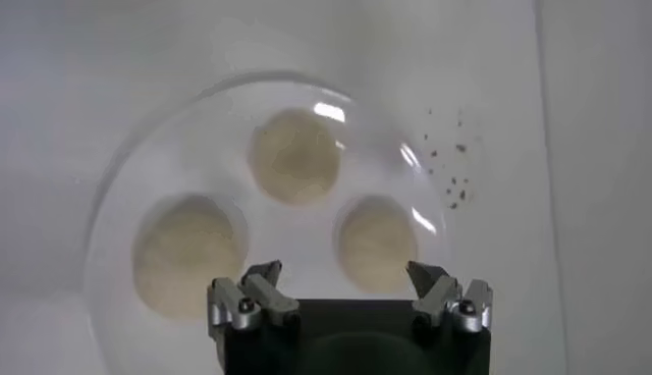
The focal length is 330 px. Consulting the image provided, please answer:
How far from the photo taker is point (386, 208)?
340mm

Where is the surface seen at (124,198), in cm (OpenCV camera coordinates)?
(-16.3, 0.7, 26.3)

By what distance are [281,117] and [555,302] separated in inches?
15.45

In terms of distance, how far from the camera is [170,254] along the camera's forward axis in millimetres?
277

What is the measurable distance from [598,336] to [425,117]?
313mm

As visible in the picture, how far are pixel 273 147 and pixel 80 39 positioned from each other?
6.79 inches

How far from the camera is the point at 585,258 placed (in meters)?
0.391

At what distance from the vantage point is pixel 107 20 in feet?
0.883

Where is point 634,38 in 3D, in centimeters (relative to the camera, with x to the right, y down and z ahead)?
(32.9, -16.3, 35.9)

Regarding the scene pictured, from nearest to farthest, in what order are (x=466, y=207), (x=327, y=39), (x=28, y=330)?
(x=28, y=330) → (x=327, y=39) → (x=466, y=207)

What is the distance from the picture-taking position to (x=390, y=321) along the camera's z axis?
0.151m

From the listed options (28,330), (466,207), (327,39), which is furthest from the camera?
(466,207)

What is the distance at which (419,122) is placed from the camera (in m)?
0.357

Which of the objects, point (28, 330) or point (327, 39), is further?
point (327, 39)

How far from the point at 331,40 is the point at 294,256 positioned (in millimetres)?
213

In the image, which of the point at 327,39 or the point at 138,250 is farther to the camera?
the point at 327,39

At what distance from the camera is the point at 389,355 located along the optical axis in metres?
0.129

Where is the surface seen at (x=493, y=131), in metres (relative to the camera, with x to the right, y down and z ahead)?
(0.191, -0.066, 0.387)

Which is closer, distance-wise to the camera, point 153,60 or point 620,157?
point 153,60

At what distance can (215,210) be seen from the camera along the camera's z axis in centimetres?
28.9

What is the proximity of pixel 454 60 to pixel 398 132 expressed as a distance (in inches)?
4.59

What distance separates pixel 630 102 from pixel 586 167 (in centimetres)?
8.0

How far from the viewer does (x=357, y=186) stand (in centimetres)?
33.1
